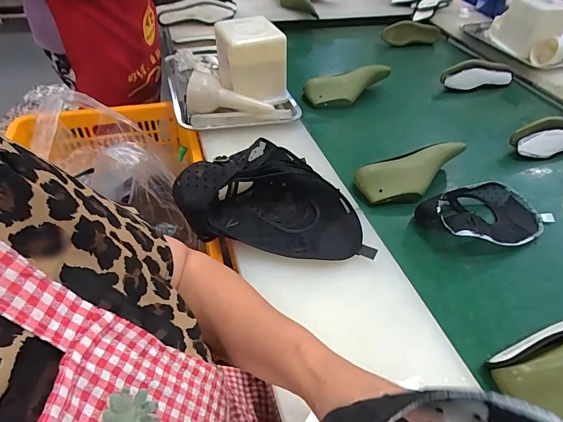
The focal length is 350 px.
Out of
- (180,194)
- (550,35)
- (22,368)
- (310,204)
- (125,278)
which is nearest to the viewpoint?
(22,368)

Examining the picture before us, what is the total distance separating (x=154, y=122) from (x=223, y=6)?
68.6 centimetres

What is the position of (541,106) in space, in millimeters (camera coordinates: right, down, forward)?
(844, -339, 1139)

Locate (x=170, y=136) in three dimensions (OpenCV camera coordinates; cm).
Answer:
(-32.3, -21.7, 100.4)

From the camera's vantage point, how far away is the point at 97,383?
20.9cm

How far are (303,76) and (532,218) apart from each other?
1132 millimetres

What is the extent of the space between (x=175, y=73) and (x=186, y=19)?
0.42 meters

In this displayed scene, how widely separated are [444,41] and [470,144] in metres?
0.84

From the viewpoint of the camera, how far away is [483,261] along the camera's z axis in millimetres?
652

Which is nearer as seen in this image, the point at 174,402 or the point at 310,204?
the point at 174,402

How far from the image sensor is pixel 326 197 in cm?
63.0

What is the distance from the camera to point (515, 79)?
3.878 feet

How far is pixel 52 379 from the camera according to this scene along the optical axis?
0.650 ft

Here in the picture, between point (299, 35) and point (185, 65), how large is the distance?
0.63 m

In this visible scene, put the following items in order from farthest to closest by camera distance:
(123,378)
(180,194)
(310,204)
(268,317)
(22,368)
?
(310,204) > (180,194) > (268,317) > (123,378) > (22,368)

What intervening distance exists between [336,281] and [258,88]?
541 mm

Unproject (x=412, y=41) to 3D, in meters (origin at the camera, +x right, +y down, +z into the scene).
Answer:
(0.533, -0.697, 1.424)

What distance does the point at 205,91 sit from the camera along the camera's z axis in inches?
31.47

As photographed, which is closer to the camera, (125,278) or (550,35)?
(125,278)

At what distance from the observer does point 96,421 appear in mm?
204

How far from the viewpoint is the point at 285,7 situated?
5.049 ft

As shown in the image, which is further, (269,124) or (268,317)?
(269,124)

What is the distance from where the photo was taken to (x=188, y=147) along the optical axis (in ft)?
3.31
